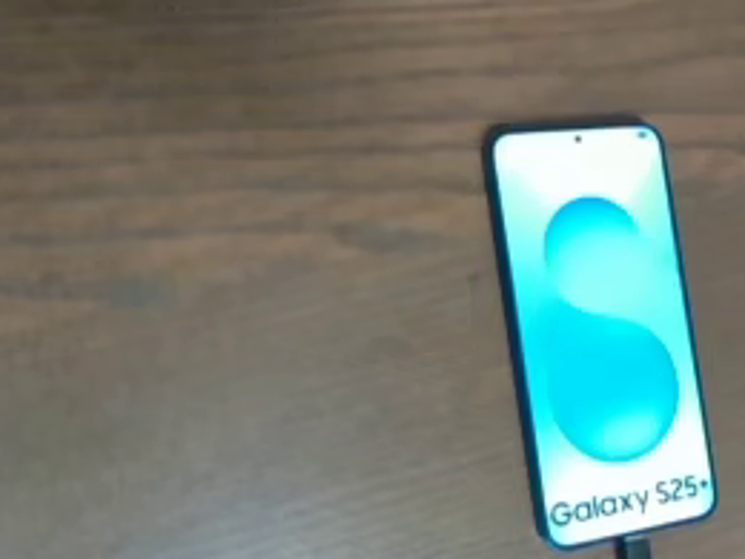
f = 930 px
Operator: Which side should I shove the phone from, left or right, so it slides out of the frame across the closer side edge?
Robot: left
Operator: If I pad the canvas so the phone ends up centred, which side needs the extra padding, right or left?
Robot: right
